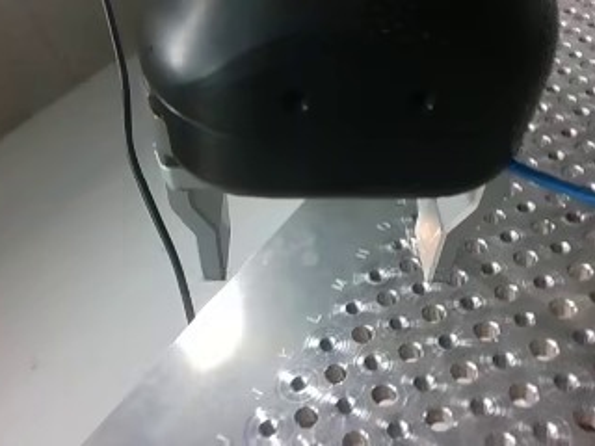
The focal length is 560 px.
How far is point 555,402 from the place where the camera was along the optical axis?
0.180 metres

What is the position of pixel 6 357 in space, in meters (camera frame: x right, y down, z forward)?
(-0.633, 0.293, 1.213)

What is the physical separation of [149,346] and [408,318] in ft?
3.301

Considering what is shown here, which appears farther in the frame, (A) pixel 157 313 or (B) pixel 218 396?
(A) pixel 157 313

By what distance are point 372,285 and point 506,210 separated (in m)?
0.070

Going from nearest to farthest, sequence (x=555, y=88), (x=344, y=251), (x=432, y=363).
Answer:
1. (x=432, y=363)
2. (x=344, y=251)
3. (x=555, y=88)

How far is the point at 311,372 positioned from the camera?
0.210m

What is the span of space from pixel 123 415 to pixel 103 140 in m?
1.835

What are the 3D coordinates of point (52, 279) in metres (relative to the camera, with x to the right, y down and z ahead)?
(-0.605, 0.140, 1.386)

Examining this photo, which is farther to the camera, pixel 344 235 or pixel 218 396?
pixel 344 235

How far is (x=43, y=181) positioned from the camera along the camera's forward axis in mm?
1788

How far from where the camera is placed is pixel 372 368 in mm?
205

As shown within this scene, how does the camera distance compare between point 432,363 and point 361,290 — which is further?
point 361,290

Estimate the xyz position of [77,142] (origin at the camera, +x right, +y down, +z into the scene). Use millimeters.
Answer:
(-760, -279, 1946)

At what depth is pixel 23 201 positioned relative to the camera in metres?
1.721

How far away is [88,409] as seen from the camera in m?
1.051

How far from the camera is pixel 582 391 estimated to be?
181 mm

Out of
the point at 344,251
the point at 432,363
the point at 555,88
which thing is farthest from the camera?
the point at 555,88

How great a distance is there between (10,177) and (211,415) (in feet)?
6.281

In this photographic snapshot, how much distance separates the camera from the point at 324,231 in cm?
27.0

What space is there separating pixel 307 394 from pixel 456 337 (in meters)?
0.058

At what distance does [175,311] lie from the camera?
47.33 inches

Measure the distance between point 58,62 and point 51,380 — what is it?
1.513 m
